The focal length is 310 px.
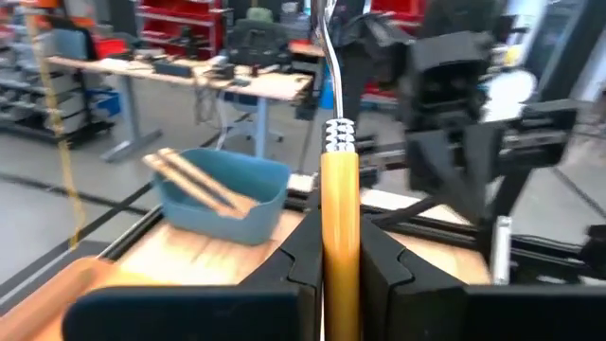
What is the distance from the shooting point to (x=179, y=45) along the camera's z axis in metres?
2.513

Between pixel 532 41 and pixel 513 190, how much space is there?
416.1cm

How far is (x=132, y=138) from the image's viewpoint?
274.2 cm

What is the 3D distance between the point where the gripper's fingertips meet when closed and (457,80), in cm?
19.5

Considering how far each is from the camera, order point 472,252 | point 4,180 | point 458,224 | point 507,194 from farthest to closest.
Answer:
point 4,180 → point 458,224 → point 472,252 → point 507,194

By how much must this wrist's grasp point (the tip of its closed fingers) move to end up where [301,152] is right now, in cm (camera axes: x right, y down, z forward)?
(-4.9, -23.1, 295.7)

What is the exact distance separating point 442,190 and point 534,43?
15.277ft

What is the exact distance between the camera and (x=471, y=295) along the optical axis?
3.6cm

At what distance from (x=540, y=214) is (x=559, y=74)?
2627mm

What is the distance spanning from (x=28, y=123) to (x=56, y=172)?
751mm

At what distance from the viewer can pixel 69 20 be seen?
2.155 metres

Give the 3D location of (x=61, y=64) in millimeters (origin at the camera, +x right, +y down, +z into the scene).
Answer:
(-1913, -848, 2371)

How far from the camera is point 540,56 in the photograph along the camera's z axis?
372.8 centimetres

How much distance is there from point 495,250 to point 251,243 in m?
0.525

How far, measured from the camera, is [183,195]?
685 mm

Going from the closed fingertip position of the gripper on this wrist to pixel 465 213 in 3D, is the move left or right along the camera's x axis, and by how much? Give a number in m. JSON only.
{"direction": "right", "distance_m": 0.100}

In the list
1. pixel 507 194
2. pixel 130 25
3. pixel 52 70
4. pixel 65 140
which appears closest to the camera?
pixel 507 194

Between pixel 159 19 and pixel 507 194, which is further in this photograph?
pixel 159 19

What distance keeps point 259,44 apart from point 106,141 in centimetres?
167.6

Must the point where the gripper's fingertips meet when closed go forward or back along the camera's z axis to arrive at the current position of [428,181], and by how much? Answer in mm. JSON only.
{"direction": "forward", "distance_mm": 140}

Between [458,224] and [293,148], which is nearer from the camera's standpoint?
[458,224]

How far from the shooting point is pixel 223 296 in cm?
3.5

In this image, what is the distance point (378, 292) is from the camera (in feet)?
0.219

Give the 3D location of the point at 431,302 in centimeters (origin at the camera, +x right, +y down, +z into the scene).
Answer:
(1.9, 1.9, 4.5)

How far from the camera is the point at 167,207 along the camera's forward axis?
63.6cm

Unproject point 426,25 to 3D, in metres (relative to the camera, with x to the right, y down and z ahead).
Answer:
(0.113, -0.138, 0.284)
